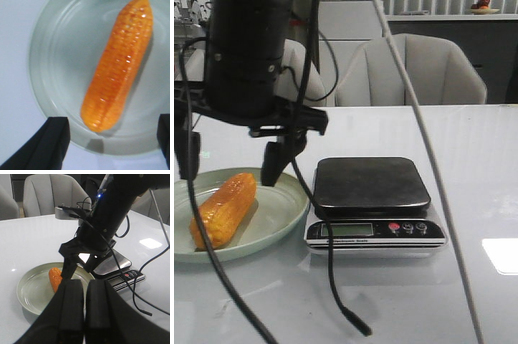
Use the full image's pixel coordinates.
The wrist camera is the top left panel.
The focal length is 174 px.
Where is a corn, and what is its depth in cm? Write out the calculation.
Position in the image: (119, 67)
Opposite edges: (100, 58), (137, 72)
Apparent span = sqrt((137 - 100)^2 + (72 - 58)^2) = 40 px
Real span: about 3.8 cm
Depth = focal length * real span / apparent span = 174 * 3.8 / 40 = 16.5 cm
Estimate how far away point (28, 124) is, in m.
0.24
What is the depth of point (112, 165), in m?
0.22
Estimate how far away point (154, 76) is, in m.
0.19
